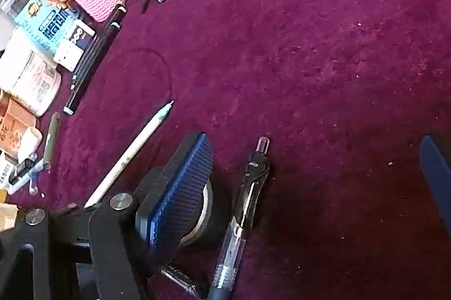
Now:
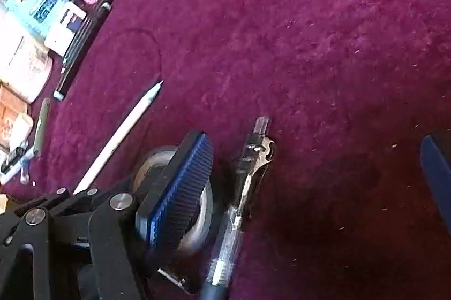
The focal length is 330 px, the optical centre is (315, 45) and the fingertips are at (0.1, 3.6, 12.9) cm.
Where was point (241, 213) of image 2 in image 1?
[245, 222]
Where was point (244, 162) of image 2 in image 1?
[247, 176]
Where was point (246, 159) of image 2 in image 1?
[249, 173]
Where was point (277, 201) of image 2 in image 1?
[282, 214]
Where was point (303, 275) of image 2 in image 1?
[308, 281]
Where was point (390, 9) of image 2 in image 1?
[389, 36]
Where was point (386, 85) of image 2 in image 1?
[384, 108]
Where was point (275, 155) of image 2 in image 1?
[280, 171]
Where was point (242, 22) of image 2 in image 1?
[250, 45]
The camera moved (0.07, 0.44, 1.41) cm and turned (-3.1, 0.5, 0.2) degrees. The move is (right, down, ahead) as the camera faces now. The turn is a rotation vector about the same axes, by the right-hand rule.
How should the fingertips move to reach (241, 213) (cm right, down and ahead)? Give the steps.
Match in image 1: (245, 222)
Lens distortion: too large to triangulate
Depth ≈ 14.5 cm
Right of the camera ≈ -3.6 cm
Down from the camera ≈ 8.3 cm
From the fingertips = (right, down, depth) - fingertips = (-3.6, 8.3, 14.5) - (0.1, 3.6, 12.9) = (-3.7, 4.7, 1.6) cm
Would the fingertips close on that exact spot? no
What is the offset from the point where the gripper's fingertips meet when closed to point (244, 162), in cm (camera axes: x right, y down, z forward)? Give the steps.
Match in image 1: (247, 176)
Lens distortion: too large to triangulate
Depth ≈ 16.0 cm
Right of the camera ≈ -3.6 cm
Down from the camera ≈ 6.0 cm
From the fingertips = (right, down, depth) - fingertips = (-3.6, 6.0, 16.0) - (0.1, 3.6, 12.9) = (-3.7, 2.4, 3.1) cm
Would the fingertips close on that exact spot? no
